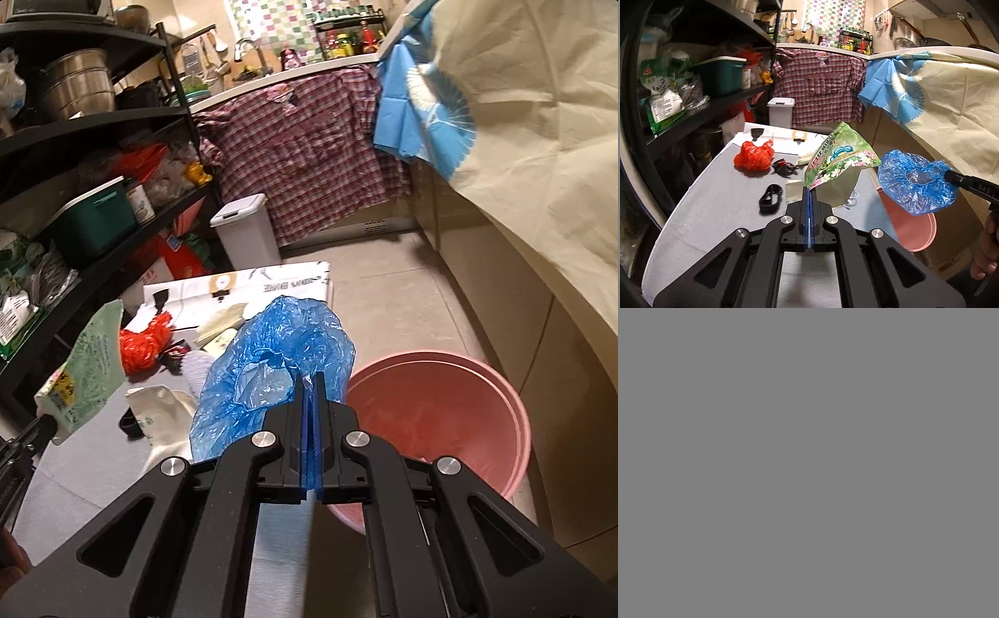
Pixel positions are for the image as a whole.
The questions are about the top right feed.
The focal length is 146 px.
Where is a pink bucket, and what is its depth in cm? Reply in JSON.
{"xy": [911, 229], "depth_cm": 36.9}
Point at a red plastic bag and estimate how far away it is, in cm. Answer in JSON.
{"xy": [753, 157], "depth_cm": 33.2}
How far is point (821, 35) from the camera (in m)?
1.327
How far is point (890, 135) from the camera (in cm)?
77.3
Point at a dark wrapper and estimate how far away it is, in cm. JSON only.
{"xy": [783, 164], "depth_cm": 37.2}
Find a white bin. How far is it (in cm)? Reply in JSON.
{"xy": [781, 113], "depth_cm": 103.4}
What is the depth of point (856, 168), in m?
0.111
